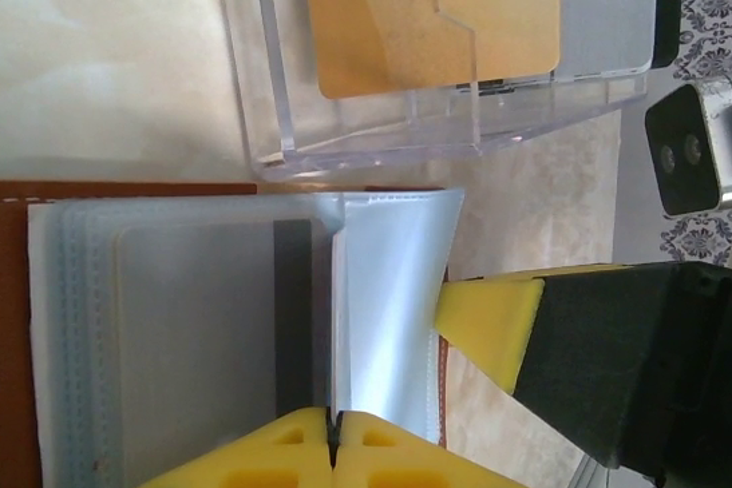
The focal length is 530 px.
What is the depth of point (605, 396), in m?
0.15
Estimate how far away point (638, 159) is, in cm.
53.9
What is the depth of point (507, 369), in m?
0.15
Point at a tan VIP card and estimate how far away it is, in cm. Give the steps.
Pixel: (420, 3)
Edge pixels: (311, 10), (558, 10)
Span in the image = 558 − 311 = 247 px
Actual span ≈ 5.4 cm
Distance = focal length × actual span ÷ span in the image = 530 × 5.4 ÷ 247 = 11.6 cm
